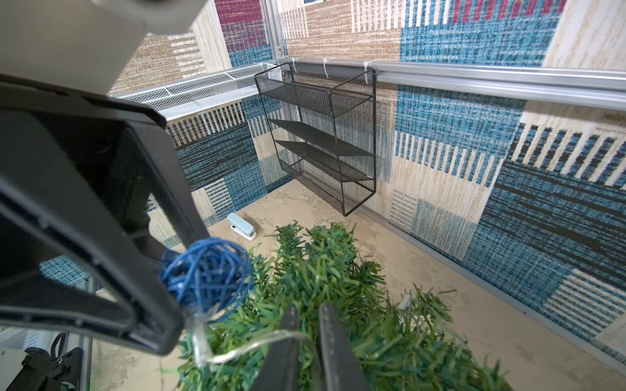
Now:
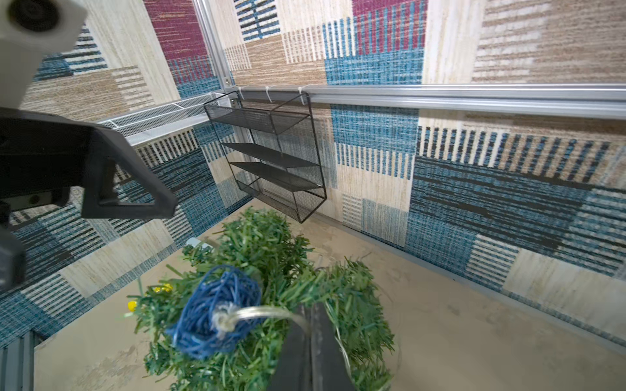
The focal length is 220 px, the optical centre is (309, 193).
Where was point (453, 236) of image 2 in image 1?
[536, 263]
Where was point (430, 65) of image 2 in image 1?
[564, 39]
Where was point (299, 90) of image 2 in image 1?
[365, 66]
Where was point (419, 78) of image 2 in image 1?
[539, 58]
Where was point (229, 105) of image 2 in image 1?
[280, 77]
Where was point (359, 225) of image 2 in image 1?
[408, 227]
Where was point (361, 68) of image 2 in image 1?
[452, 41]
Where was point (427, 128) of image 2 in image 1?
[534, 127]
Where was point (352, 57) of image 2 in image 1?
[442, 26]
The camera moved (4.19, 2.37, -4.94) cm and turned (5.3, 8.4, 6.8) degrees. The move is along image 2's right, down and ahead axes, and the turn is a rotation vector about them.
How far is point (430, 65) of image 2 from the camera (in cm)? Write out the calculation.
In image 1: (564, 39)
Lens distortion: small, but non-square pixels can throw off triangulation
Estimated depth ≈ 38.0 cm
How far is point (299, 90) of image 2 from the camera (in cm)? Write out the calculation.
In image 1: (365, 66)
Lens distortion: small, but non-square pixels can throw off triangulation
Estimated depth ≈ 52.2 cm
